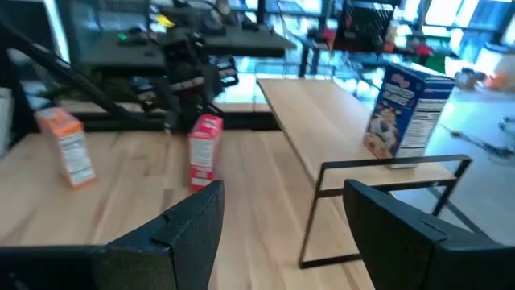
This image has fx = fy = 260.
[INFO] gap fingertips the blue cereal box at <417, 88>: 26.0 centimeters
